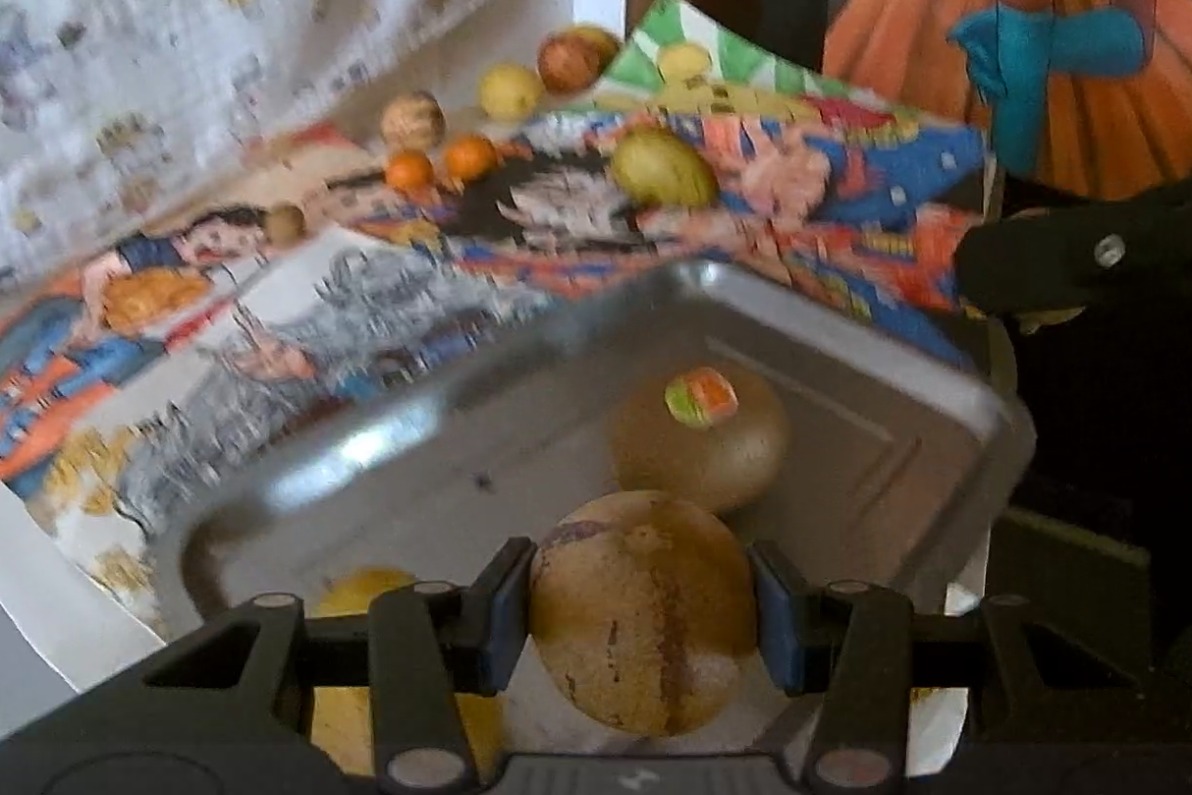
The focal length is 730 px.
Using pixel coordinates with the origin at the top-left corner, does the striped round fruit at (413, 119) have a larger x value than the green mango?

no

Tracing a straight line with your finger from the green mango toward the striped round fruit at (413, 119), do you move left or right?

left

In OpenGL-style texture coordinates with v = 0 at the bottom of the image, which has the greater v, the striped round fruit at (413, 119) or the large tan round fruit at (644, 622)?

the striped round fruit

If you rotated this photo by 180 degrees, would the striped round fruit at (413, 119) be the lower of the two, compared with the large tan round fruit at (644, 622)?

yes

What sign is the metal tray at (889, 337)'s horizontal offset from centre if rightward counts as positive, negative or positive?

positive

If you ran a tape measure from the lens to each object, which of the green mango or the large tan round fruit at (644, 622) would give the larger reading?

the green mango

